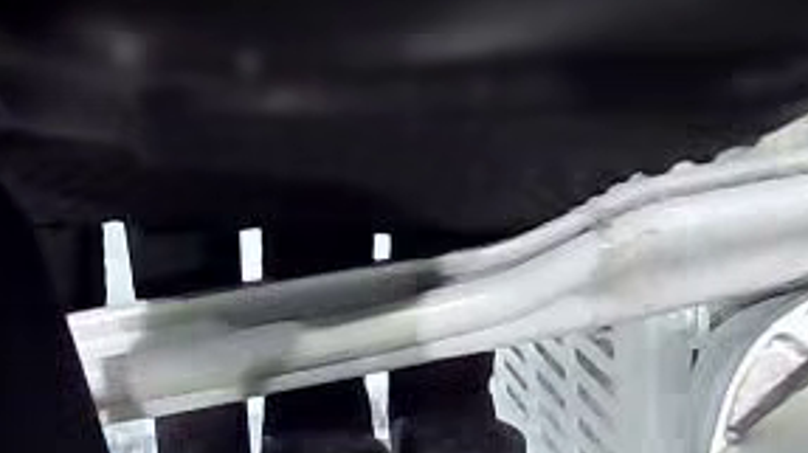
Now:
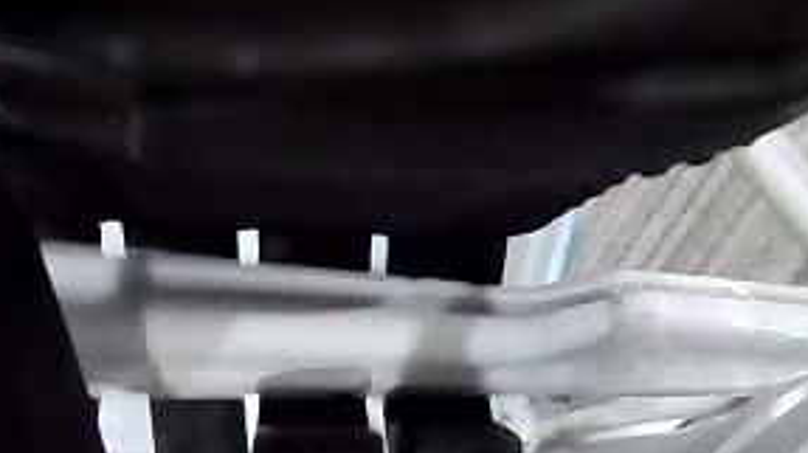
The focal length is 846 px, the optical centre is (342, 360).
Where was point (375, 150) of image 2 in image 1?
on the gripper
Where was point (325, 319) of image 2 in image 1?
moved
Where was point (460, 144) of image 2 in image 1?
on the gripper
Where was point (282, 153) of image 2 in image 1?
on the gripper
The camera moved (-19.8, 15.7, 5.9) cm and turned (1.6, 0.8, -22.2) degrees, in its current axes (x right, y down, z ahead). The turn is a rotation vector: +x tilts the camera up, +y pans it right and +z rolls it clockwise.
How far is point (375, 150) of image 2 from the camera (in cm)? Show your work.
Same point in image 1: it moves with the camera, so can't triangulate
Estimated depth ≈ 6.1 cm
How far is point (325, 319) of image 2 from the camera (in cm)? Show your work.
Same point in image 1: it moved, so can't triangulate
Estimated depth ≈ 8.7 cm
